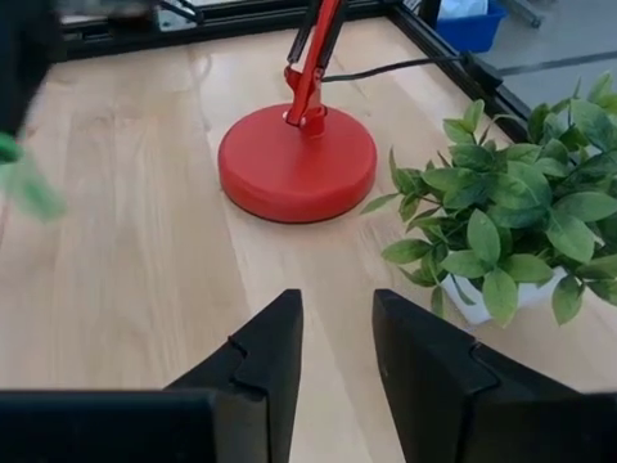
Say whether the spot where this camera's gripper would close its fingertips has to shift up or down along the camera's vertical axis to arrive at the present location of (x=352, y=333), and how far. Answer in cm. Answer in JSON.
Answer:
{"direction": "down", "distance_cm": 5.1}

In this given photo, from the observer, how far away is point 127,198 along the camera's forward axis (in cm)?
36.9

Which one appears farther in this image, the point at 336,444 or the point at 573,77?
the point at 573,77

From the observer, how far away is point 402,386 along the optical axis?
0.084 metres

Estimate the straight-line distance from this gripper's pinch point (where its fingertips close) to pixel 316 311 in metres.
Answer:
0.193

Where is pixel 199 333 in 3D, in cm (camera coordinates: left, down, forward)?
(7.6, 7.1, 28.6)

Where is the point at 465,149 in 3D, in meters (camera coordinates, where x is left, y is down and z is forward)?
(-0.082, -0.043, 0.220)

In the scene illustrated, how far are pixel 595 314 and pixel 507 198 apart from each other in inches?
6.97

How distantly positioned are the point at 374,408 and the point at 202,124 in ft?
1.082

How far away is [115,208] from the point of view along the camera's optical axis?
36.0cm

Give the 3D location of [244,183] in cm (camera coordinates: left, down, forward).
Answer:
(5.4, -4.0, 34.8)

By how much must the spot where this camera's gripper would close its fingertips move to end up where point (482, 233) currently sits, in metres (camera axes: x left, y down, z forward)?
(-0.077, -0.018, 0.093)

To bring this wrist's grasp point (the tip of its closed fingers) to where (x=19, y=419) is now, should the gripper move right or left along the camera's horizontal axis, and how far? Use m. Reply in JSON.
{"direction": "left", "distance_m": 0.032}

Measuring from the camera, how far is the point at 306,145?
375 mm

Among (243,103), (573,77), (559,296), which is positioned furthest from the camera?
(573,77)

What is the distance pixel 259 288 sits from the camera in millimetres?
310

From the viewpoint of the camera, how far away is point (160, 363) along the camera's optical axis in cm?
27.2

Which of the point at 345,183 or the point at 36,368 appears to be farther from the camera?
the point at 345,183

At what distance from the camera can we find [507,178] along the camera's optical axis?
188 millimetres

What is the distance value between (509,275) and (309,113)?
223 mm

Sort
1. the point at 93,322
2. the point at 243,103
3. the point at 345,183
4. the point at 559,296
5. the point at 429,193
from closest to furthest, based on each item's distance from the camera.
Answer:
1. the point at 559,296
2. the point at 429,193
3. the point at 93,322
4. the point at 345,183
5. the point at 243,103

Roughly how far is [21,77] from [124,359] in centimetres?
17.9

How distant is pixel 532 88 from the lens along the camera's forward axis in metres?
2.018

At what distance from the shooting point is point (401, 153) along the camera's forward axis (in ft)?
1.356

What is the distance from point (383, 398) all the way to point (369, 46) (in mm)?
455

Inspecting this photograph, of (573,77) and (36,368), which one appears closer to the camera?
(36,368)

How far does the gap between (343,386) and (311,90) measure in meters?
0.225
